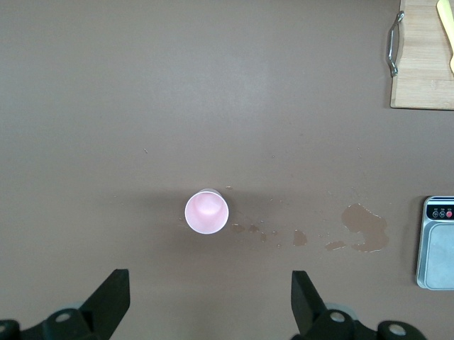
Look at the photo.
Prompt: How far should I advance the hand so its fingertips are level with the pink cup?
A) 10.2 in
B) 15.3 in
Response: B

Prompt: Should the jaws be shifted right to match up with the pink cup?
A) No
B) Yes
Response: A

